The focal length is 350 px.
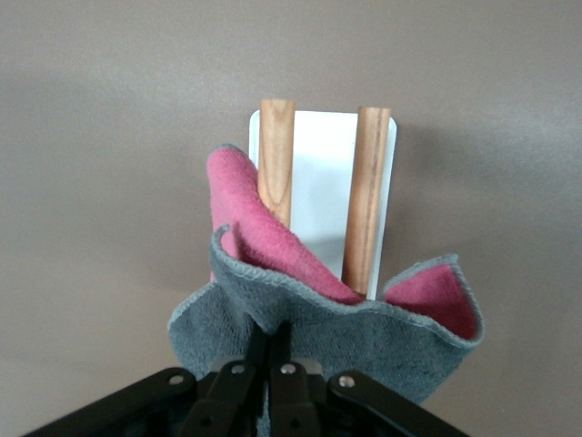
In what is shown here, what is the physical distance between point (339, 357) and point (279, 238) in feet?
0.210

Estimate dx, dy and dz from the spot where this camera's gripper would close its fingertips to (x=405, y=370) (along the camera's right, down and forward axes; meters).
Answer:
(0.066, 0.012, 0.012)

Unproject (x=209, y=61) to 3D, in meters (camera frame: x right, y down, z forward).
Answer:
(-0.062, -0.118, 0.257)

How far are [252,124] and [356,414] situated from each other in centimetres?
21.4

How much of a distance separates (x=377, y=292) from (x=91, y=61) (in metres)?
0.288

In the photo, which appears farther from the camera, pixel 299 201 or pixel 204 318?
pixel 299 201

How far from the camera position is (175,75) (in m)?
0.261

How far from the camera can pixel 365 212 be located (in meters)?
0.173

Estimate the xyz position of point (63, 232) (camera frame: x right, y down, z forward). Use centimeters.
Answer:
(-20.1, 0.9, 30.5)

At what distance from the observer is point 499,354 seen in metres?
0.298

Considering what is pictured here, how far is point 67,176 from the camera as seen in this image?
11.44 inches

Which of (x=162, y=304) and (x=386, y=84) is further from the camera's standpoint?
(x=162, y=304)

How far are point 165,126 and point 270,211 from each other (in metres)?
0.166

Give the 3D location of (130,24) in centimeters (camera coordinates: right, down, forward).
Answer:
(-11.9, -14.5, 25.5)

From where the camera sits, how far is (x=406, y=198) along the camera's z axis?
27.0 centimetres

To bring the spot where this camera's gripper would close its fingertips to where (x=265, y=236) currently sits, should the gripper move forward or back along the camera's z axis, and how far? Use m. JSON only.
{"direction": "back", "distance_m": 0.018}

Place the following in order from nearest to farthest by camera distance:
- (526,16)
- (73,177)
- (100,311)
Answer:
(526,16), (73,177), (100,311)

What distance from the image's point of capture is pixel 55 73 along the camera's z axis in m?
0.269

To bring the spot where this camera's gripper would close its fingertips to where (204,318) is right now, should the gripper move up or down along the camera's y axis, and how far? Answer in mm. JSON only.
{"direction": "up", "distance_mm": 20}

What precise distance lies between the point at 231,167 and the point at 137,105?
0.150m

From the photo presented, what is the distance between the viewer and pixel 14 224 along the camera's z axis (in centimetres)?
30.7

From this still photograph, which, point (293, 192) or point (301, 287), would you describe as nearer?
point (301, 287)

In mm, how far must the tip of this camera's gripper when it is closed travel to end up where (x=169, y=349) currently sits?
202

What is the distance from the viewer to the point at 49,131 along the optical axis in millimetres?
282

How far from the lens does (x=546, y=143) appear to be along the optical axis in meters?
0.251

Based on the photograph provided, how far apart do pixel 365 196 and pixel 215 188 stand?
0.072 m

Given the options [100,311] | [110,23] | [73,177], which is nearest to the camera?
[110,23]
